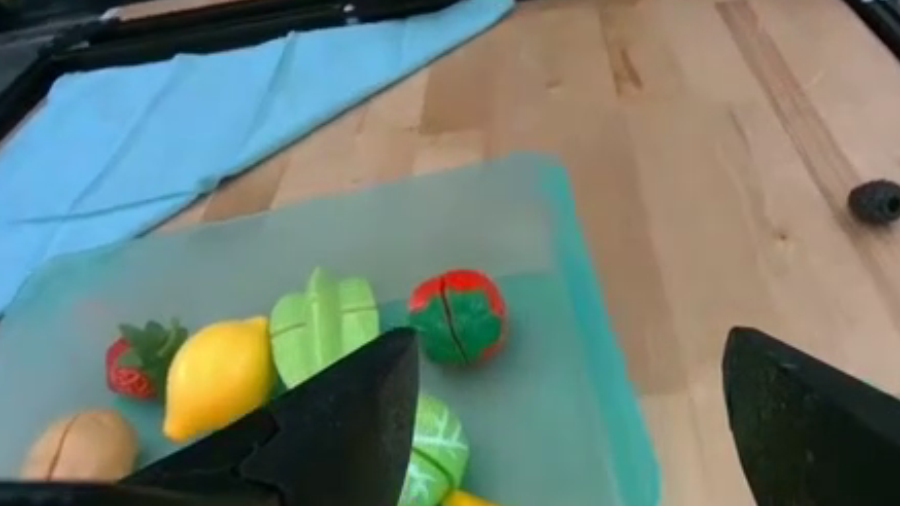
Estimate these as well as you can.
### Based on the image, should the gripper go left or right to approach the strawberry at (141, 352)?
left

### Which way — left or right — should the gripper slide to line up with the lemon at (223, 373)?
left

